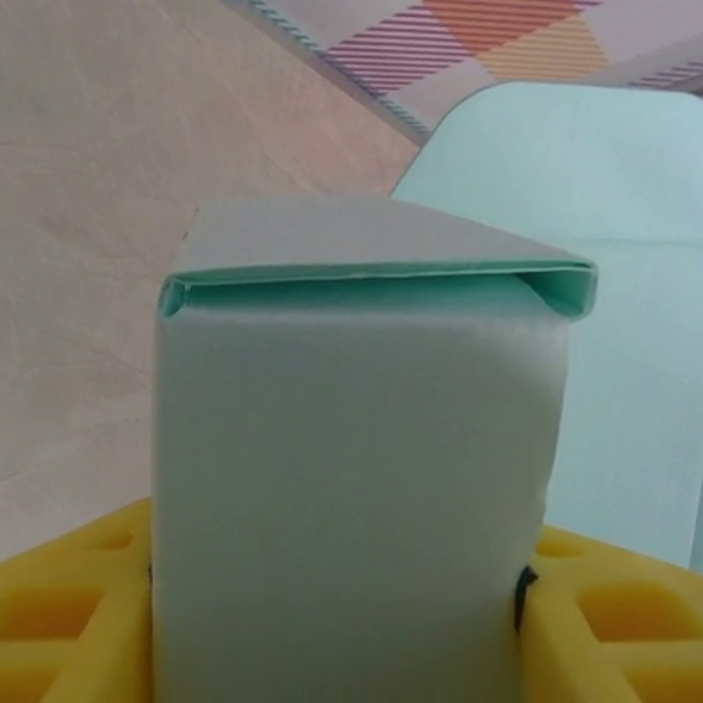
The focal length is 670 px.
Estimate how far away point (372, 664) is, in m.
0.070
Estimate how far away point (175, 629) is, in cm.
6.7
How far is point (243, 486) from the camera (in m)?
0.065
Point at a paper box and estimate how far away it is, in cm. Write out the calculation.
Location: (362, 362)
Opposite edges: (155, 447), (552, 456)
Span in pixels = √((552 − 155)² + (456 − 447)²) = 397 px
Actual span ≈ 3.9 cm
Distance = focal length × actual span / span in pixels = 670 × 3.9 / 397 = 6.6 cm
